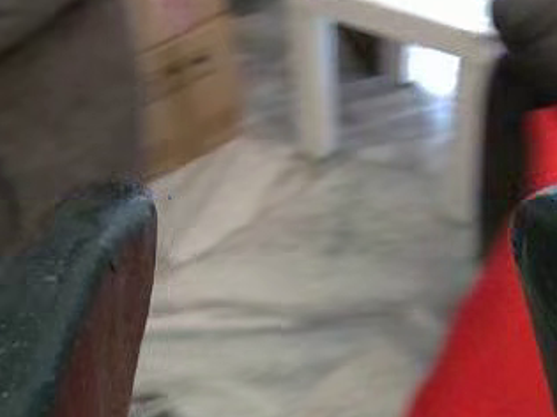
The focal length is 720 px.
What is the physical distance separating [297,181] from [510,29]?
67.9 centimetres

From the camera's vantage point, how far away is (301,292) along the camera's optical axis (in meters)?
1.038

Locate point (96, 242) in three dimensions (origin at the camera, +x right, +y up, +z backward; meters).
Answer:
(-0.019, -0.004, -0.076)

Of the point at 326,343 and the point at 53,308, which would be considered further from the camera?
the point at 326,343

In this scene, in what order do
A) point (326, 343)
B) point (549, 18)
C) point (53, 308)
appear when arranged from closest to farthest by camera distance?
point (53, 308) → point (549, 18) → point (326, 343)

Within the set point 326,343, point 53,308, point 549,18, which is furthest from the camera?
point 326,343

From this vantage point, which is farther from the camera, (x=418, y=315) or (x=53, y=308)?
(x=418, y=315)

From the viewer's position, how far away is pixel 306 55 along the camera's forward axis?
110.3cm

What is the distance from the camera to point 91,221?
0.081m

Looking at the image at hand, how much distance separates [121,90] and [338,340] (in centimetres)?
43.5

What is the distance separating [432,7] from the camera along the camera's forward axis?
91.3cm

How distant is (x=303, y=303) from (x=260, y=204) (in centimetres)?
21.9

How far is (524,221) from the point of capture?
101mm

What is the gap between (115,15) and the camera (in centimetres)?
81.5

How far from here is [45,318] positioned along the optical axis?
0.211 ft

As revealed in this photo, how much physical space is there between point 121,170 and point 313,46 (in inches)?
14.30

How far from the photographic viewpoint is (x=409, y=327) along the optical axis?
980mm

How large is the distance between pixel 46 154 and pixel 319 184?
49.6 centimetres

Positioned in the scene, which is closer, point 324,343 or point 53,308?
point 53,308

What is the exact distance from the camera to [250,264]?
1085 millimetres

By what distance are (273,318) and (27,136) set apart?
1.355ft

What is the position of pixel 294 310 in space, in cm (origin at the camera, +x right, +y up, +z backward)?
(2.1, -14.2, -101.5)

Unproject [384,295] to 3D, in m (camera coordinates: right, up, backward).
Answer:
(0.149, -0.124, -1.022)
